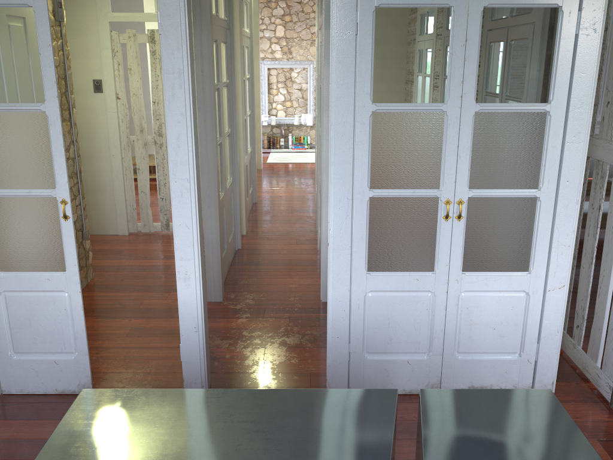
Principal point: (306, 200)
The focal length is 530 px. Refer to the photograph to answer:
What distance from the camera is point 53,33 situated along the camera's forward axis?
386 cm

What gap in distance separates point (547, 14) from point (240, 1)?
3462 millimetres

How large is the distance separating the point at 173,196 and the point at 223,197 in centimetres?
177

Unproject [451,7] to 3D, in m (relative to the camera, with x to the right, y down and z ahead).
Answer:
(0.68, -0.90, 2.47)

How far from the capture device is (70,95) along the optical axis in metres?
4.13

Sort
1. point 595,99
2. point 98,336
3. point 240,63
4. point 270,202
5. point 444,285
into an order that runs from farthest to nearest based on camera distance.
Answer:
point 270,202 → point 240,63 → point 98,336 → point 595,99 → point 444,285

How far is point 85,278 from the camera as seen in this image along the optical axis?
4.40m

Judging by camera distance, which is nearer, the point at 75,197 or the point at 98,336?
the point at 98,336

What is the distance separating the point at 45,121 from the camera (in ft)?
8.56

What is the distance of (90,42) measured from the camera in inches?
205

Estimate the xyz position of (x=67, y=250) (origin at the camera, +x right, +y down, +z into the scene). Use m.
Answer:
(-1.25, 0.26, 2.76)

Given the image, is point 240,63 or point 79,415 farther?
point 240,63

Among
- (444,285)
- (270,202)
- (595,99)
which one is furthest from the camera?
(270,202)

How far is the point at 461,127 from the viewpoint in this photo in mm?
2598

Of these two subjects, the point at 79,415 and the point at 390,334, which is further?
the point at 390,334

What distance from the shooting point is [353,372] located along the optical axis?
2.95 metres

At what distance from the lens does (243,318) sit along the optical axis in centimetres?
387

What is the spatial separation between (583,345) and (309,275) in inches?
84.9

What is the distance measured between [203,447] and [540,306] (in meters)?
1.99

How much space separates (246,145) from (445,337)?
152 inches

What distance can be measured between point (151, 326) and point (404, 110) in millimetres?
2367

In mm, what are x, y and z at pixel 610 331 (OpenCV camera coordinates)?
(1654, 714, 2886)

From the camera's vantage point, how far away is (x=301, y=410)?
71.6 inches
